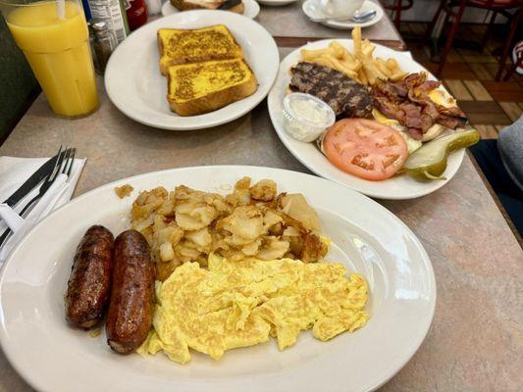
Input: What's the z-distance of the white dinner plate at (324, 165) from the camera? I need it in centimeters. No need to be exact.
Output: 54 centimeters
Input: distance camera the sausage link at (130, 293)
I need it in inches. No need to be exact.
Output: 16 inches
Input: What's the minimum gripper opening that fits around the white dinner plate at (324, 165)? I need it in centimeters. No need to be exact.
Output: 19 centimeters
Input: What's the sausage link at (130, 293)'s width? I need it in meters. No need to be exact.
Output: 0.03 meters
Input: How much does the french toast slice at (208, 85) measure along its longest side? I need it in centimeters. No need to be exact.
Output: 10 centimeters
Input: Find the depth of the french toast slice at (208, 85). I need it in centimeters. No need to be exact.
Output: 62 centimeters
